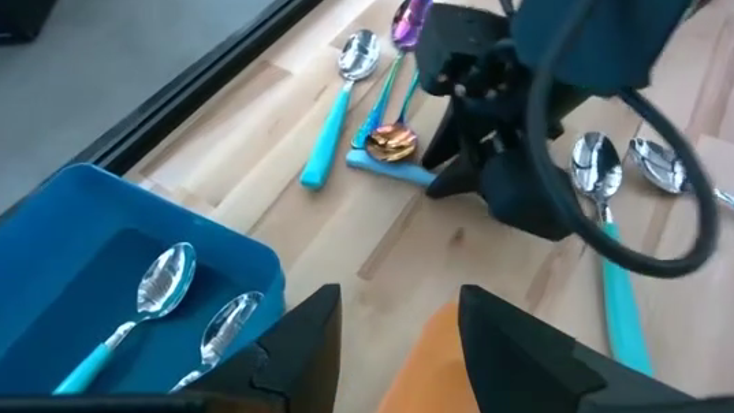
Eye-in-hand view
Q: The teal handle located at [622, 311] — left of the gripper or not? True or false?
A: False.
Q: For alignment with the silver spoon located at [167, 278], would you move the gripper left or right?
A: left
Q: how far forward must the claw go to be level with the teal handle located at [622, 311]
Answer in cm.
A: 15.7
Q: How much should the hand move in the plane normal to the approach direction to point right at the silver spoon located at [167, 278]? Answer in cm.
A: left: 14.9, then down: 8.7
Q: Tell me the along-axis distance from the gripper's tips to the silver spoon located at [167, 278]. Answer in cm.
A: 18.6
